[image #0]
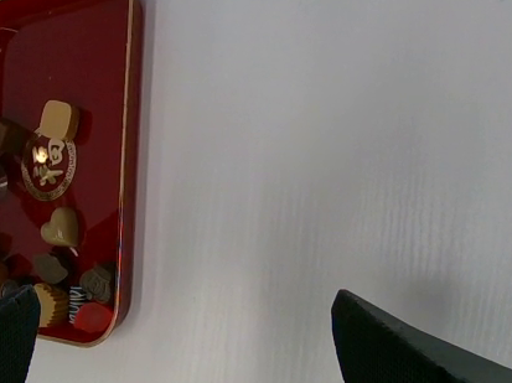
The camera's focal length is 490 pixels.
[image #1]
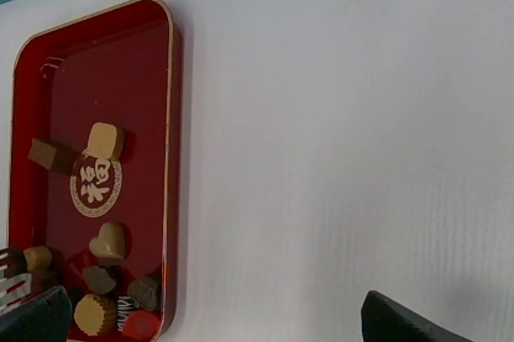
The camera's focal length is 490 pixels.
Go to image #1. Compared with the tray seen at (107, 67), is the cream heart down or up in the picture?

down

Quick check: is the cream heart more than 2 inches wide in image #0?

no

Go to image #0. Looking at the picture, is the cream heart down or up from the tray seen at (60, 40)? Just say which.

down

